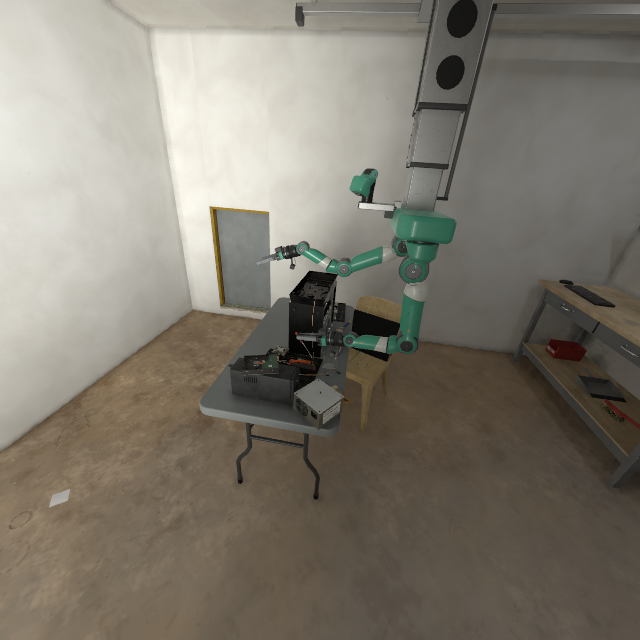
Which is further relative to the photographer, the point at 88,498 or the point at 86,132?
the point at 86,132

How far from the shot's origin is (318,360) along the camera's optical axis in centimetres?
147.8

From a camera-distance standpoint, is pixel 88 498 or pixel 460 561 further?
pixel 88 498

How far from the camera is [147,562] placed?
1270mm

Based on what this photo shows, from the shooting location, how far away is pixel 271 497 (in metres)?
1.559

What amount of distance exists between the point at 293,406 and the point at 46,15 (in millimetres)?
2642

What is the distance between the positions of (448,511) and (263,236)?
9.160 ft

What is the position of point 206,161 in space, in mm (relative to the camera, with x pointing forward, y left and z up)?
(2701, 1100, 1536)

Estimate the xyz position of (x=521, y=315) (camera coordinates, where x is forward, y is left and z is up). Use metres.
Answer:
(2.875, -2.078, 0.046)

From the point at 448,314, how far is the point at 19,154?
11.520 ft

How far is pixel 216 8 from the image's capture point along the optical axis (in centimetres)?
195.8

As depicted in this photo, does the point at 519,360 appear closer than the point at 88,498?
No

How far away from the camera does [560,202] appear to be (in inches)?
94.12

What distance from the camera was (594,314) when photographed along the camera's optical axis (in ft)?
6.470

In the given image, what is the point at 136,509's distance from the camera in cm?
146.0

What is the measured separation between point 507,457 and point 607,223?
219.8 cm

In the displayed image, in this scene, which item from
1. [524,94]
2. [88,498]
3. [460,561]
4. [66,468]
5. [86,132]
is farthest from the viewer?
[524,94]

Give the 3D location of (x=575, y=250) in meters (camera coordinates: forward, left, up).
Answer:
(2.534, -2.322, 0.632)

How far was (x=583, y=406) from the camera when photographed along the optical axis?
203.3 cm

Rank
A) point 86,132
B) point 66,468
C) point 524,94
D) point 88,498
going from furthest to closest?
1. point 524,94
2. point 86,132
3. point 66,468
4. point 88,498

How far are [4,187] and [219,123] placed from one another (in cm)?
167.3

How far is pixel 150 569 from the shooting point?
1.249m

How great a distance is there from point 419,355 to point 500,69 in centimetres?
242.0
